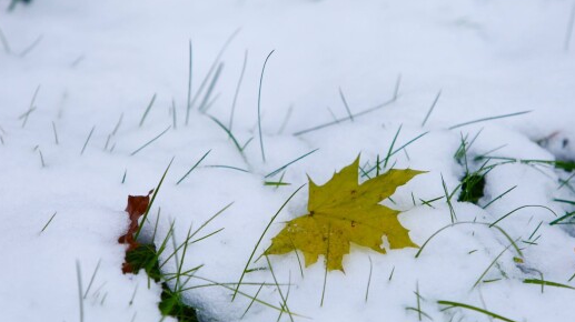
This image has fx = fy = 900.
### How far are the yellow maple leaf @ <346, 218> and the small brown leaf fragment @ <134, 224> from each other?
Measured in 3D, the distance from the yellow maple leaf @ <346, 218> to the small brown leaf fragment @ <134, 224> is 5.8 in.

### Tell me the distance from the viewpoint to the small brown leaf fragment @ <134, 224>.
The depth of the small brown leaf fragment @ <134, 224> is 24.5 in.

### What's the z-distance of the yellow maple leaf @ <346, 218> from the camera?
The distance from the camera to the yellow maple leaf @ <346, 218> is 24.5 in.

